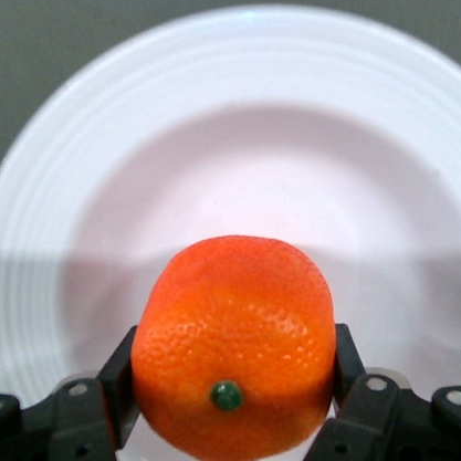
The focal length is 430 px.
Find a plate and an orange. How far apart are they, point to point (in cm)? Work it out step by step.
Plate: pixel (275, 75), depth ~ 15.2 cm
Orange: pixel (234, 345), depth ~ 11.8 cm
Gap across the image ~ 8.5 cm
Depth gap = 15.2 - 11.8 = 3.4 cm
Distance = sqrt(gap across the image**2 + depth gap**2) = sqrt(8.5**2 + 3.4**2) = 9.2 cm
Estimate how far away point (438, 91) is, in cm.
15.0
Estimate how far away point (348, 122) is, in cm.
15.8
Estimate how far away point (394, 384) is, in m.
0.112
